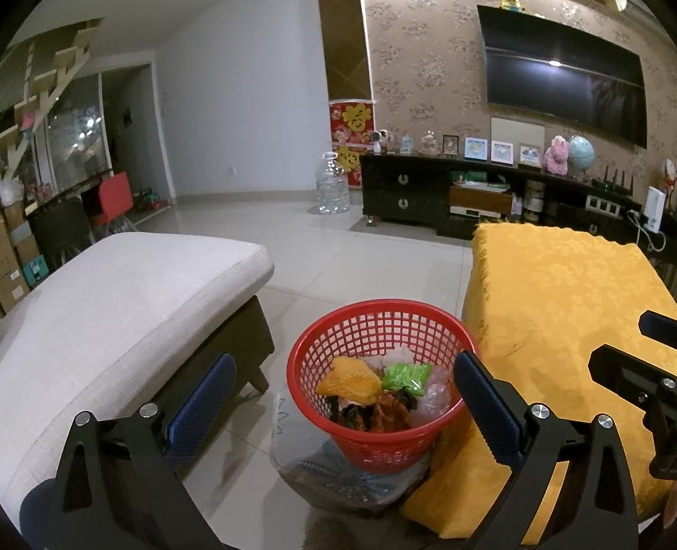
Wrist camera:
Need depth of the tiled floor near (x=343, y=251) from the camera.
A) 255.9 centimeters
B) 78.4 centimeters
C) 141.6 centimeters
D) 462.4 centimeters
C
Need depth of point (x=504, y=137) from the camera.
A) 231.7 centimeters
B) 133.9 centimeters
B
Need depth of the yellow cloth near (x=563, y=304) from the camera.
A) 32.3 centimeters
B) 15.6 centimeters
A
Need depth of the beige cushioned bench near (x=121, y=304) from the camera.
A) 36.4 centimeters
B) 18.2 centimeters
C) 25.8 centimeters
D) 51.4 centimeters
A
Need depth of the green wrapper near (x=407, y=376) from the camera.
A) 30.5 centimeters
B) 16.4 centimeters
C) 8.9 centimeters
A
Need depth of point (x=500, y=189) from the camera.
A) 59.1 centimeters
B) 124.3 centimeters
B
